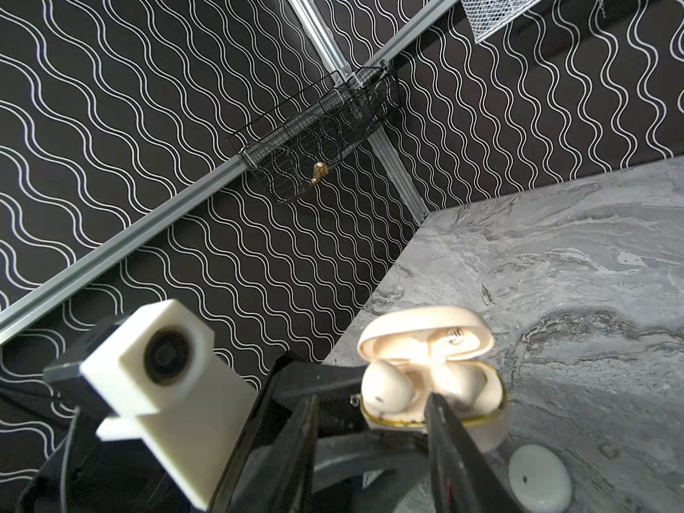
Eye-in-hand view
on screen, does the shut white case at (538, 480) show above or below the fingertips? Below
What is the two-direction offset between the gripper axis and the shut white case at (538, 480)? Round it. Right 0.15 m, down 0.19 m
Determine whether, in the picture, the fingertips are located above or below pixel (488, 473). Above
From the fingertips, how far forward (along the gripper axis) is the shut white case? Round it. 0.07 m
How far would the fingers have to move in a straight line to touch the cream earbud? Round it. 0.01 m
